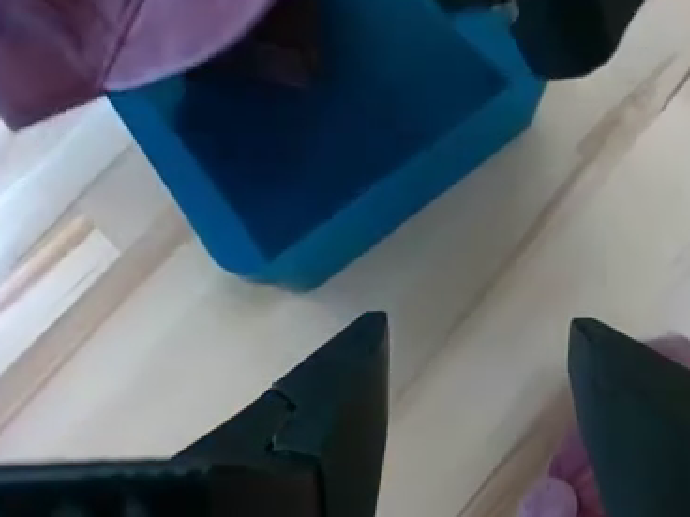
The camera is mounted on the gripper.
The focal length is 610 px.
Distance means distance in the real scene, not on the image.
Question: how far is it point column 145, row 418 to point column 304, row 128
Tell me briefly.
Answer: Looks like 17.2 centimeters.

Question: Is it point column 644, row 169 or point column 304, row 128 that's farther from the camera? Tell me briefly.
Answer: Point column 304, row 128.

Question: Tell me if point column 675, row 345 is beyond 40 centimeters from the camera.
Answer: No

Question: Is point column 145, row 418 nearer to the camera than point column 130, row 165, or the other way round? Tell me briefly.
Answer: Point column 145, row 418 is nearer.

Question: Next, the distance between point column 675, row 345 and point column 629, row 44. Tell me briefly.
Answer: That's roughly 17.1 centimeters.

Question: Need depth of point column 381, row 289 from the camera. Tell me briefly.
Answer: The depth is 30.9 centimeters.

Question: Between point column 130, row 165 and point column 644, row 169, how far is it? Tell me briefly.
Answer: Somewhere around 28.6 centimeters.

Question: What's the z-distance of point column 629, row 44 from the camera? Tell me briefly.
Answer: About 31.9 centimeters.

